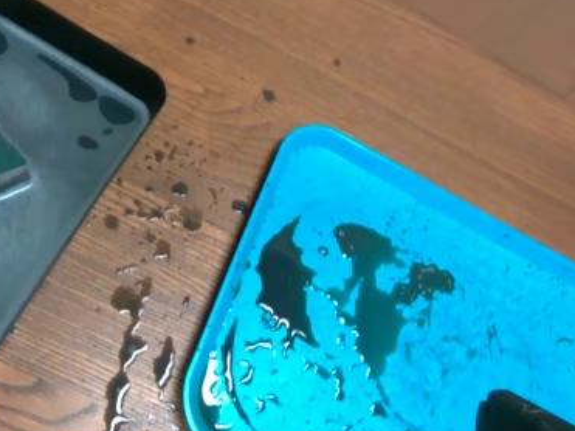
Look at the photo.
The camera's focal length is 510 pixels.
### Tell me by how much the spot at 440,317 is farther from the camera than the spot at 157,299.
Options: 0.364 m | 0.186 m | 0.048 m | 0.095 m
0.095 m

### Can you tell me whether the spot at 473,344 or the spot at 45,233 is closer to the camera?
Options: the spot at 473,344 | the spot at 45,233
the spot at 45,233

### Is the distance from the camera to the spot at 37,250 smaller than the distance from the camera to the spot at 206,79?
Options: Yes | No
Yes

